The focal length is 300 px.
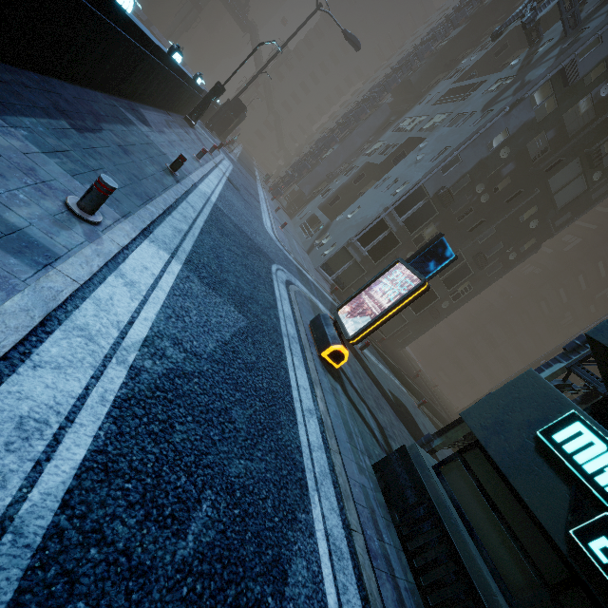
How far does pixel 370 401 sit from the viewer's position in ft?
30.6

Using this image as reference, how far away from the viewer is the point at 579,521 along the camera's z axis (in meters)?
3.87

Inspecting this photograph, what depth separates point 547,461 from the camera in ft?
14.6

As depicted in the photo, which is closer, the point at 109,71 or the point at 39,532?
the point at 39,532

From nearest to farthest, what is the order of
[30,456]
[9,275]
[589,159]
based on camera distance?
[30,456] < [9,275] < [589,159]

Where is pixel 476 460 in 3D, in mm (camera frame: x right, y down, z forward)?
(3049, 2763, 5375)

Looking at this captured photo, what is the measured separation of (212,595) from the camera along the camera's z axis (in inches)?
90.4

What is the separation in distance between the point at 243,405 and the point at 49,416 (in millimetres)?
2284

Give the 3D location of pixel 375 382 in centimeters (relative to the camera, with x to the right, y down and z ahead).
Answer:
(279, 305, 1181)

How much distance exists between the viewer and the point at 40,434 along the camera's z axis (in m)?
2.11

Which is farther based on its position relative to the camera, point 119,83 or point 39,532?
point 119,83

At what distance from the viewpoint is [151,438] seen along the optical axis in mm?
2756

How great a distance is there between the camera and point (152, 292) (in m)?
4.24

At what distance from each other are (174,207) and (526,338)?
58111 millimetres

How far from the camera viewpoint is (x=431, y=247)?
11.6 m

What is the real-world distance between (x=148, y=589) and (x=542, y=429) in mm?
5354

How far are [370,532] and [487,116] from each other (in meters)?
22.1

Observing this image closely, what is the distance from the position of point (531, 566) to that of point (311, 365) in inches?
189

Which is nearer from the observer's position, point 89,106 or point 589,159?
point 89,106

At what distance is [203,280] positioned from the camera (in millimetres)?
5785

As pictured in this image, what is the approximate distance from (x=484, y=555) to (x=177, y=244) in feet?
23.6

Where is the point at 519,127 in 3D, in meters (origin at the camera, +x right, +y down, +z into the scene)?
(12.94, -10.60, 18.28)

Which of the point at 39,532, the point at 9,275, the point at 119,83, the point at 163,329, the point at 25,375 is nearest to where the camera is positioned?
the point at 39,532
